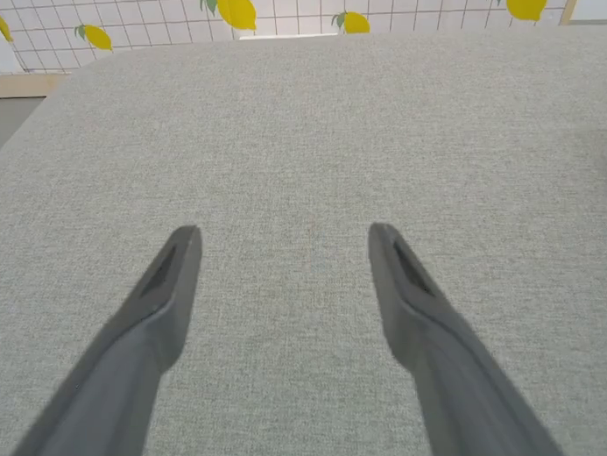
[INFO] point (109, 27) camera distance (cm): 92.5
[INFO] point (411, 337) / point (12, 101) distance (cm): 136.7
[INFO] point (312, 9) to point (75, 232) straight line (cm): 79.3
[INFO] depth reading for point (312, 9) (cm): 88.8
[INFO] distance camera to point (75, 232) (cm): 27.1
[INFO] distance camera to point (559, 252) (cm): 23.9
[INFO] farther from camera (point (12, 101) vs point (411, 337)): point (12, 101)
